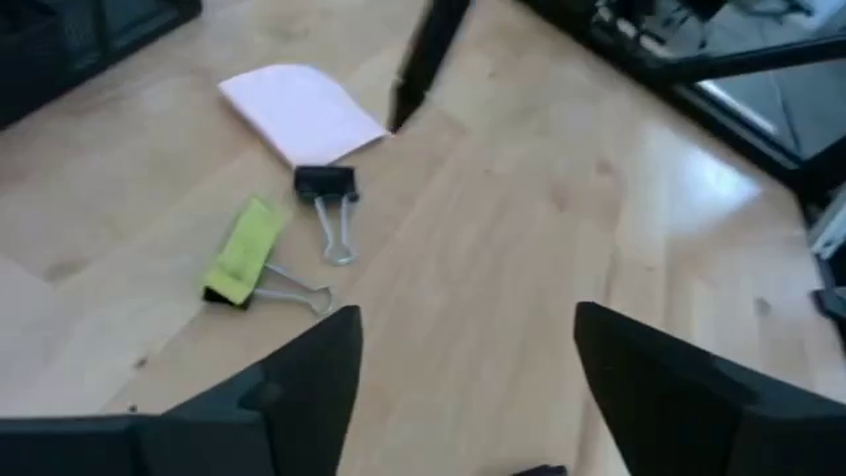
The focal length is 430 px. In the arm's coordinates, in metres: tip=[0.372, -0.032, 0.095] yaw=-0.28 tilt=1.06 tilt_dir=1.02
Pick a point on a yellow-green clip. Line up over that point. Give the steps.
Yellow-green clip: at (245, 251)
Going straight down, the gripper lands at: (350, 416)
Offset right in the picture ≈ -0.058 m
Offset up in the picture ≈ 0.058 m
Picture right, in the arm's axes = (cos(yaw), sin(yaw)) = (cos(-0.28), sin(-0.28)) = (0.961, -0.276)
Picture up, in the arm's axes = (-sin(yaw), cos(yaw)) = (0.276, 0.961)
Move = offset right * picture right + offset up * picture up = -0.058 * (0.961, -0.276) + 0.058 * (0.276, 0.961) = (-0.040, 0.072) m
New position = tip + move = (0.372, -0.032) + (-0.040, 0.072) = (0.332, 0.040) m
Distance to move = sqrt((-0.040)^2 + 0.072^2) = 0.082 m
Lined up already (within 0.02 m)? 0.082 >= 0.02, so no
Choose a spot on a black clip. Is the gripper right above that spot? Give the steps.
Black clip: at (331, 198)
Going straight down, the gripper lands at: (350, 416)
Offset right in the picture ≈ -0.025 m
Offset up in the picture ≈ 0.108 m
Picture right, in the arm's axes = (cos(yaw), sin(yaw)) = (cos(-0.28), sin(-0.28)) = (0.961, -0.276)
Picture up, in the arm's axes = (-sin(yaw), cos(yaw)) = (0.276, 0.961)
Move = offset right * picture right + offset up * picture up = -0.025 * (0.961, -0.276) + 0.108 * (0.276, 0.961) = (0.006, 0.111) m
New position = tip + move = (0.372, -0.032) + (0.006, 0.111) = (0.378, 0.079) m
Distance to move = sqrt(0.006^2 + 0.111^2) = 0.111 m
Lined up (within 0.02 m)? 0.111 >= 0.02, so no
